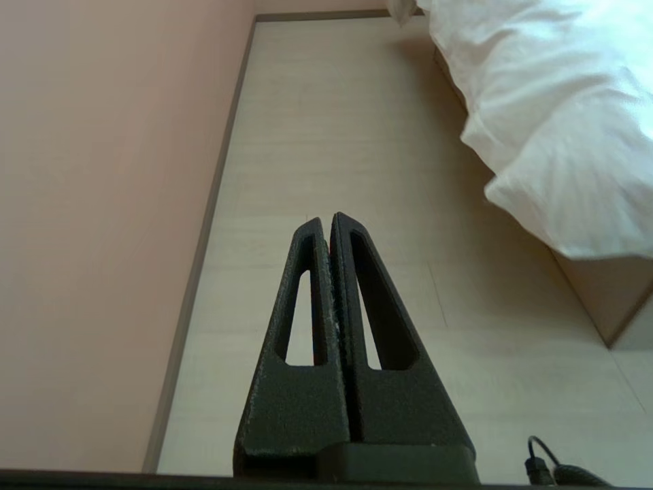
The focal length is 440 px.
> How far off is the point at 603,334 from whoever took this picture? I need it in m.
0.929 metres.
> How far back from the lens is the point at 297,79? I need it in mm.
1863 millimetres.
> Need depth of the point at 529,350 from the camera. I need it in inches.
36.1 inches.
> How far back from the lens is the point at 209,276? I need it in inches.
41.3 inches.
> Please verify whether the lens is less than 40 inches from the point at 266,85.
No.
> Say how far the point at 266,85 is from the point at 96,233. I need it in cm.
144.0 centimetres.
